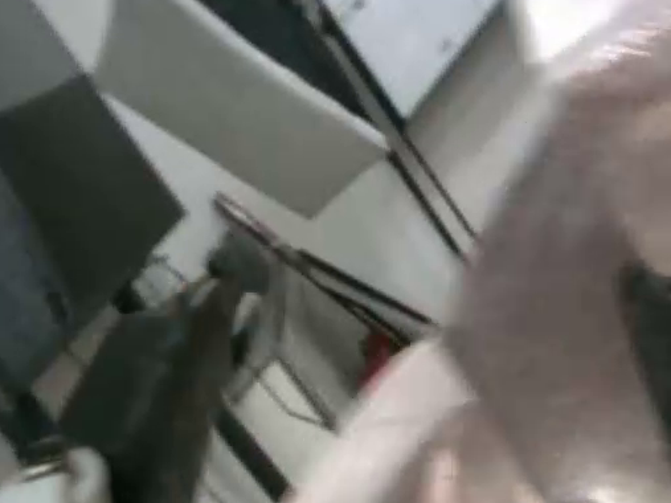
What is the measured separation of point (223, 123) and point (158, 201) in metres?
0.426

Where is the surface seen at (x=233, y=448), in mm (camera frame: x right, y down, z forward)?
(-220, 325, 1417)

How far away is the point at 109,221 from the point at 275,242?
1712 mm

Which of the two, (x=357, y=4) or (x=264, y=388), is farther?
(x=357, y=4)

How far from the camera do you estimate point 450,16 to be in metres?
2.678

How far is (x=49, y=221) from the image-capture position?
891 millimetres

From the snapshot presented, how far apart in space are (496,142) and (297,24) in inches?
53.51

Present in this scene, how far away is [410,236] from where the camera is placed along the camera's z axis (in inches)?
115.01

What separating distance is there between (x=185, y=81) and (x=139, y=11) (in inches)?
6.96

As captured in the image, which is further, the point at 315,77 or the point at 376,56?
the point at 376,56

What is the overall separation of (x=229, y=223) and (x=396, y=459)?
101.20 inches

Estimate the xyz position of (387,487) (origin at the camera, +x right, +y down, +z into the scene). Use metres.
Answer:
(0.023, 0.077, 0.276)

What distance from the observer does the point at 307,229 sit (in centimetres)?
287.7

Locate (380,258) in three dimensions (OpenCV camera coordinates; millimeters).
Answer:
(210, 28, 2926)

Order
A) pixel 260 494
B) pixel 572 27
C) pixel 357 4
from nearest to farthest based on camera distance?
pixel 572 27 < pixel 260 494 < pixel 357 4

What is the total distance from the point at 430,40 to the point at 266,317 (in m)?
1.139

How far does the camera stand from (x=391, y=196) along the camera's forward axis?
2891 millimetres

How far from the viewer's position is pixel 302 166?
1816mm

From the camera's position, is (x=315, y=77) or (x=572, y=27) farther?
(x=315, y=77)

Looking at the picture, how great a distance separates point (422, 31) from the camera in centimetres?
267.9

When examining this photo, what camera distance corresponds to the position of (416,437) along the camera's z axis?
0.917 ft

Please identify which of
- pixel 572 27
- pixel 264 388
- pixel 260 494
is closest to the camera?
pixel 572 27

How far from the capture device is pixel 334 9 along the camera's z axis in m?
2.606
